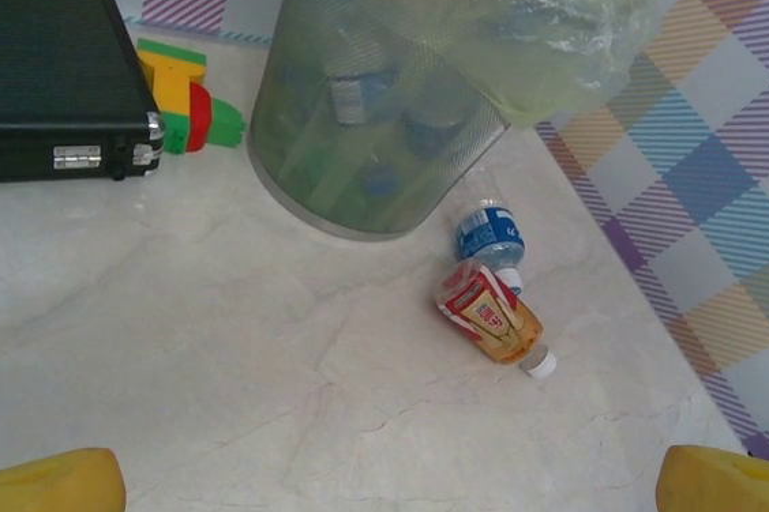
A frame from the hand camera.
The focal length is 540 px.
the black case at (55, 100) side relative to gripper (left/right)	Left.
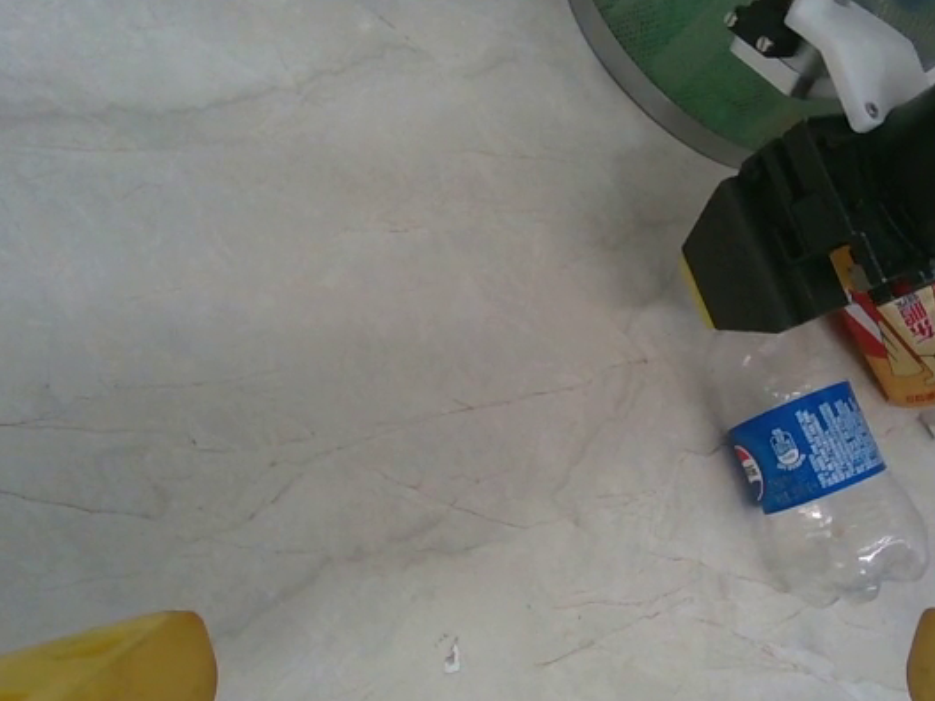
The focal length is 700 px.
the blue label side relative to gripper (left/right)	Right.
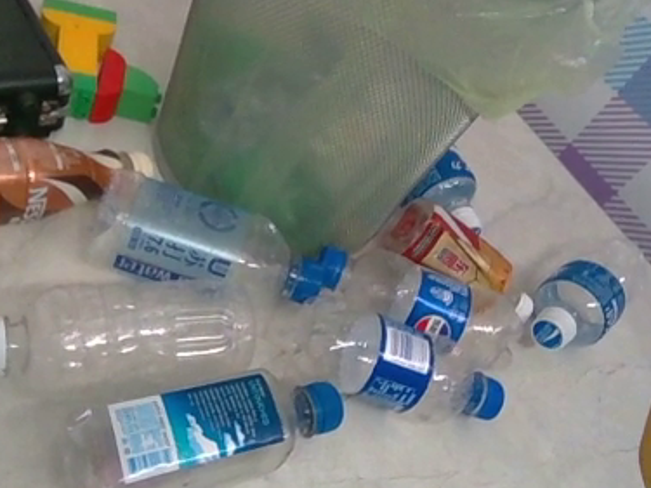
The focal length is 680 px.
the blue-capped bottle at (158, 233) side relative to gripper (left/right)	Left.
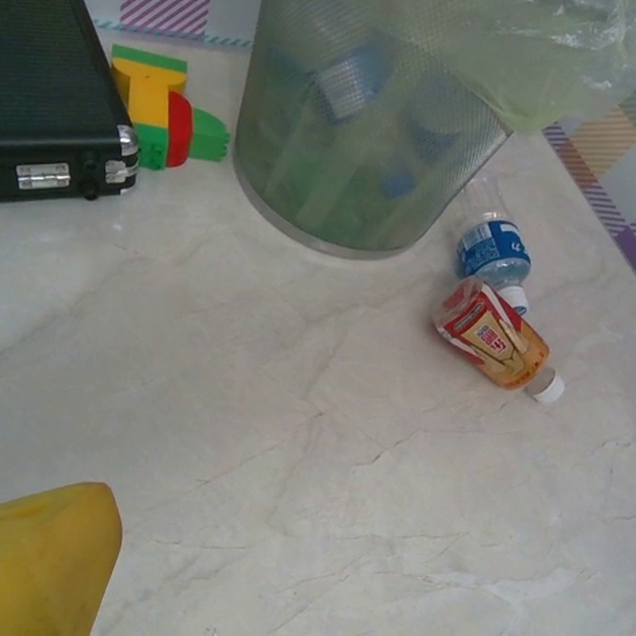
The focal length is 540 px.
the black case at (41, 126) side relative to gripper (left/right)	Left.
